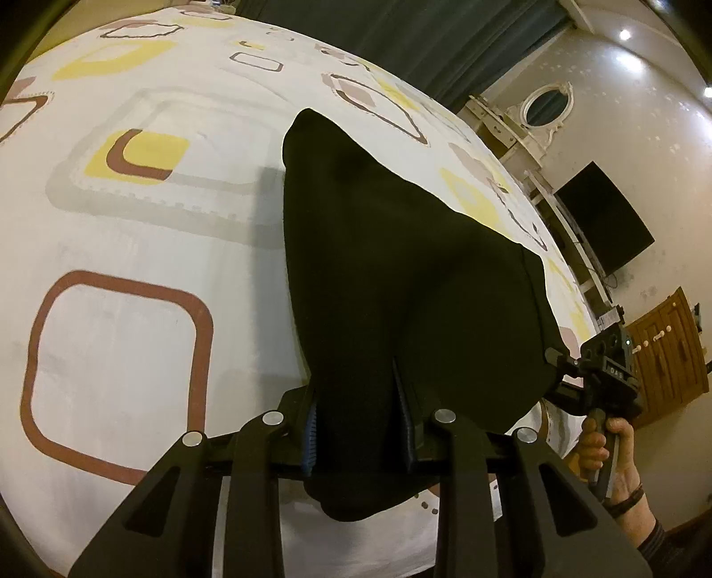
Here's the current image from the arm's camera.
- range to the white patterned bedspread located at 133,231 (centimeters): 11.8
